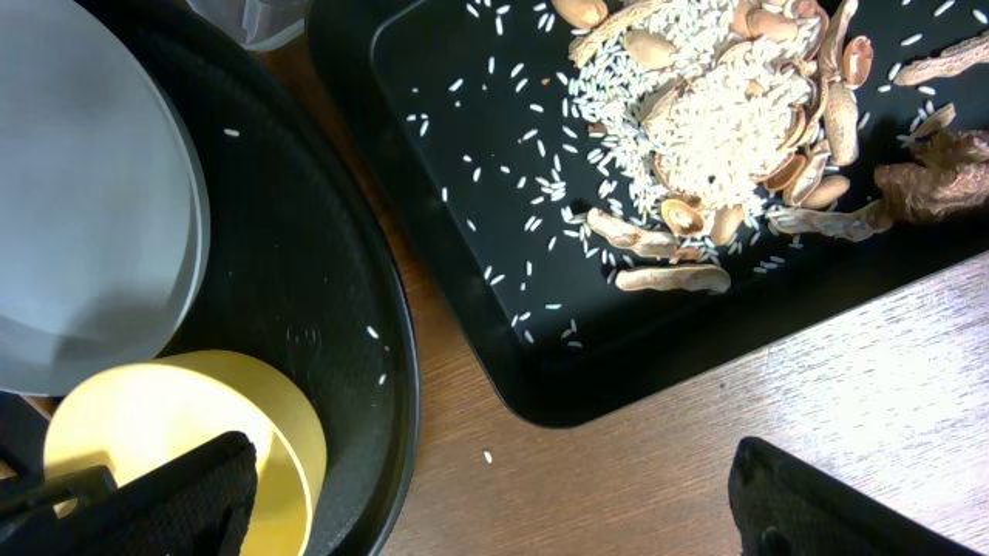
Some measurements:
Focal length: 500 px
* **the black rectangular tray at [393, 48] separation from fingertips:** 174 millimeters
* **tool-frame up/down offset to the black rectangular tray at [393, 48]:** 71 millimeters up
